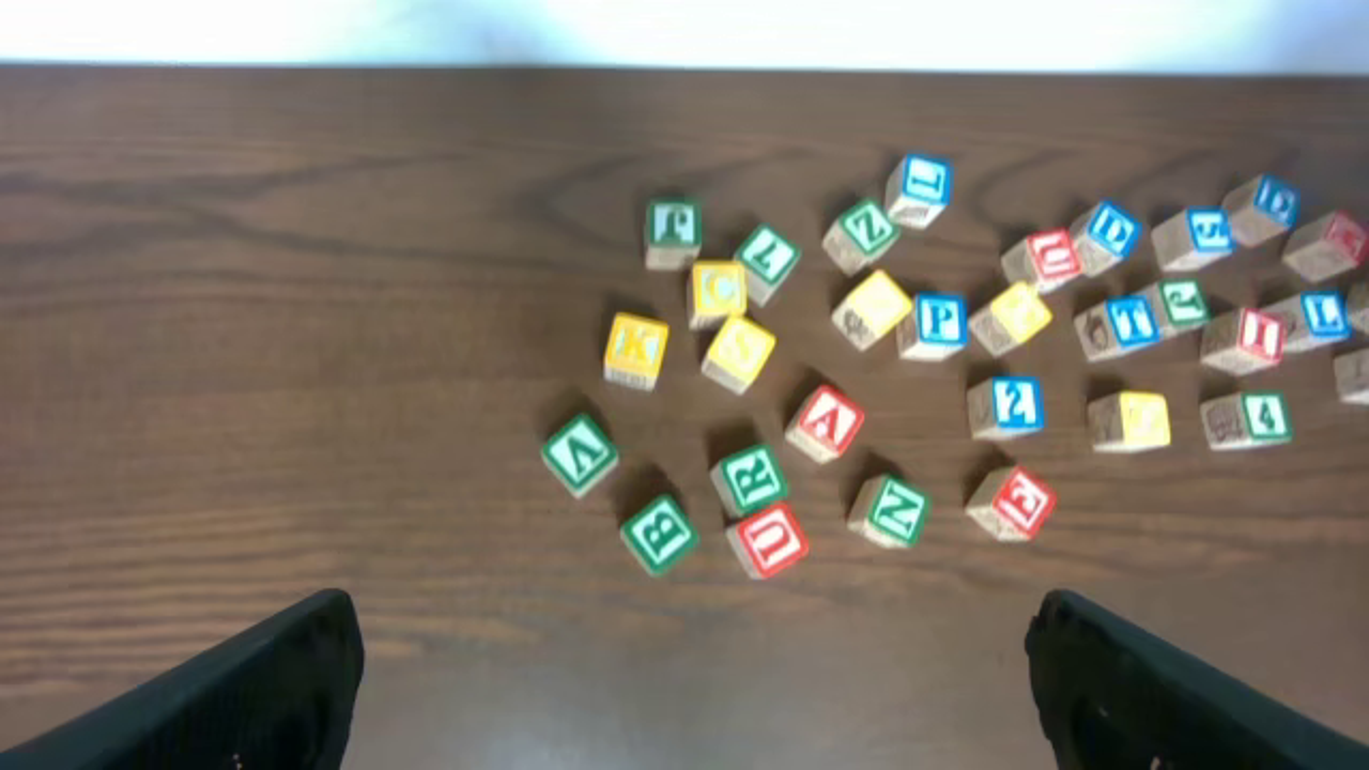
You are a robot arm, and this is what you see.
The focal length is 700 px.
width of the block at (x=578, y=450)?
1.2 inches
What's the distance from my viewpoint to the block at (x=578, y=450)?
14.2 inches
